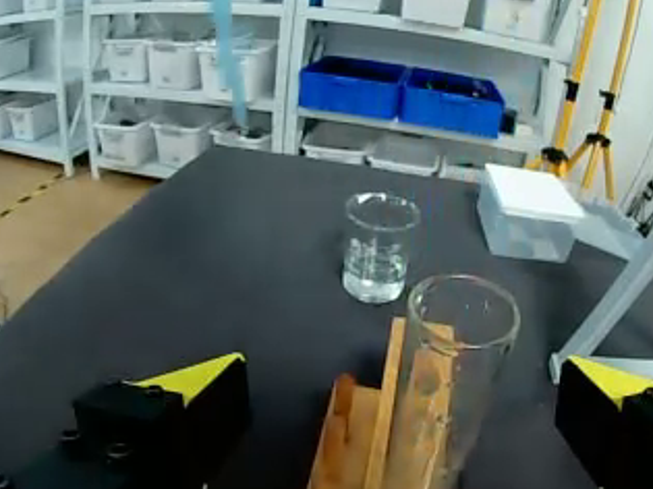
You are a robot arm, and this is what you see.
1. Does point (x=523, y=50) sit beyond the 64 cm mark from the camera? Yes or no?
yes
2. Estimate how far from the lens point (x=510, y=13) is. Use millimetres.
about 1405 mm
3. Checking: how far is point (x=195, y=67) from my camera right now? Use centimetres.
about 187.2 cm
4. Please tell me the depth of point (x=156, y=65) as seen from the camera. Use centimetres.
about 188.6 cm
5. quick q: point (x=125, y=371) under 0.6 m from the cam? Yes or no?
yes
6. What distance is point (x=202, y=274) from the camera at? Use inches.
about 16.4 in
